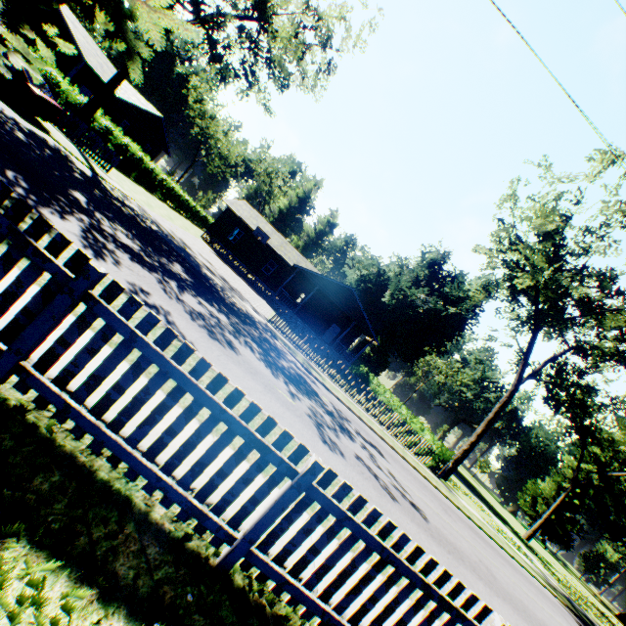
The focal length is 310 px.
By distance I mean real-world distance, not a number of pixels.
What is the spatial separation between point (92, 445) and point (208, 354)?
14.1ft

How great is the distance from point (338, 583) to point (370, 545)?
491mm

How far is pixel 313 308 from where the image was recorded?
35.0 m

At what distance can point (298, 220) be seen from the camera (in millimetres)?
66688

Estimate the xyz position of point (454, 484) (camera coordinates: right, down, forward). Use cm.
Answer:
(1114, 1353, 2467)

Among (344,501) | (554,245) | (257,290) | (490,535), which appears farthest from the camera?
(257,290)

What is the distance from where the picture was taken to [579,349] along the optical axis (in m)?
23.9

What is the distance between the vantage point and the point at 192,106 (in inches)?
2525

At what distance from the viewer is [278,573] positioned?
286 centimetres

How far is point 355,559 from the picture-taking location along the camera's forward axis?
116 inches

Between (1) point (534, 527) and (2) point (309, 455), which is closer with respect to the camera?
(2) point (309, 455)

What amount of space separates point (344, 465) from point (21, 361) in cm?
704

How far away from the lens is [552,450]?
72125mm

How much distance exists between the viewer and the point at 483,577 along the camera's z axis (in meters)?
9.17

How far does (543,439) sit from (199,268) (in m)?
86.9

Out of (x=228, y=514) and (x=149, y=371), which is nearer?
(x=228, y=514)

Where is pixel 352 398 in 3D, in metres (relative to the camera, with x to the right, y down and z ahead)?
(2.45, 5.29, 19.33)

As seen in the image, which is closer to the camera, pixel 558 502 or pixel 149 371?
pixel 149 371

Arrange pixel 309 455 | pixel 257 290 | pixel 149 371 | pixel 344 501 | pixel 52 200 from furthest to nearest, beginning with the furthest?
1. pixel 257 290
2. pixel 52 200
3. pixel 309 455
4. pixel 344 501
5. pixel 149 371

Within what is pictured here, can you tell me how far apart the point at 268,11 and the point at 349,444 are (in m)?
25.0

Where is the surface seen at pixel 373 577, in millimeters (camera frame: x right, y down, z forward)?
(574, 2523, 2984)

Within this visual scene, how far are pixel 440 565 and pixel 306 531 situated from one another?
6388mm

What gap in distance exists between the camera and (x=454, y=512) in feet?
48.3
